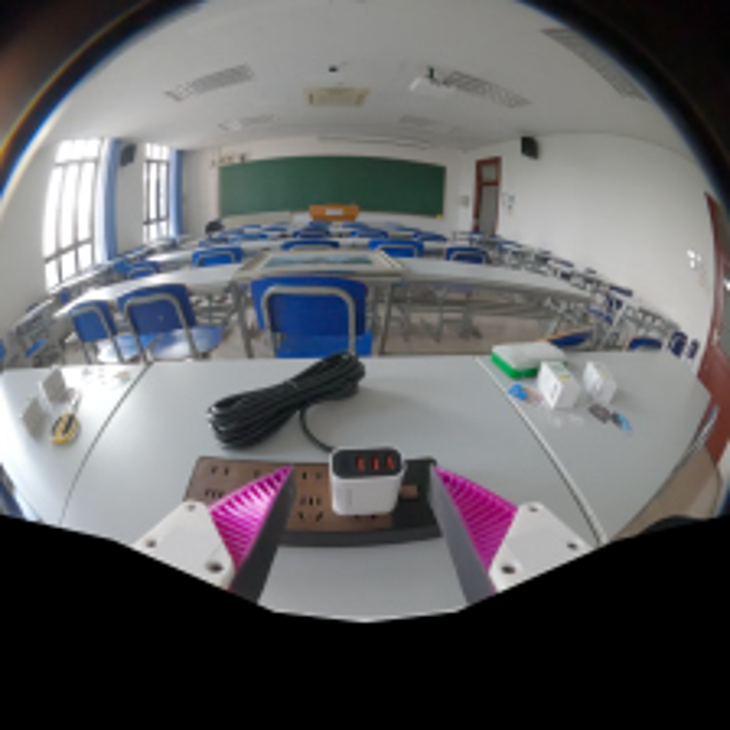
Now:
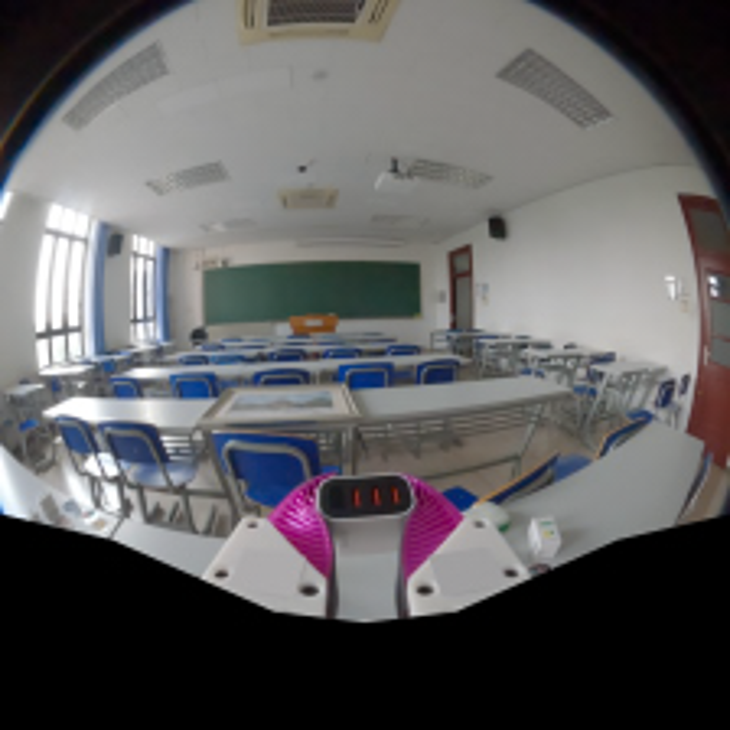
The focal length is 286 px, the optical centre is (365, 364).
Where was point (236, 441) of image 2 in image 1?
[278, 286]
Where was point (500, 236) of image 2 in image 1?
[532, 155]
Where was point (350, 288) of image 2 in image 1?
[372, 182]
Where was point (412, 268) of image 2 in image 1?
[437, 170]
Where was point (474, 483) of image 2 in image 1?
hidden
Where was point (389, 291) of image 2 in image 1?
[412, 189]
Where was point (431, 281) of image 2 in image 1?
[456, 185]
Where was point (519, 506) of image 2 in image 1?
[567, 356]
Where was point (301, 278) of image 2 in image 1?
[322, 170]
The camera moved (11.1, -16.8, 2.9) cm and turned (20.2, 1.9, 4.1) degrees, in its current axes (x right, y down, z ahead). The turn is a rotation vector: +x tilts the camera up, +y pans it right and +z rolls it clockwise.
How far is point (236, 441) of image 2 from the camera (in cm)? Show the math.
In image 1: (278, 286)
Lens distortion: too large to triangulate
Depth by eye ≈ 82.6 cm
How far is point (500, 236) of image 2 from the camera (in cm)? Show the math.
In image 1: (532, 155)
Lens distortion: too large to triangulate
Depth by eye ≈ 451.8 cm
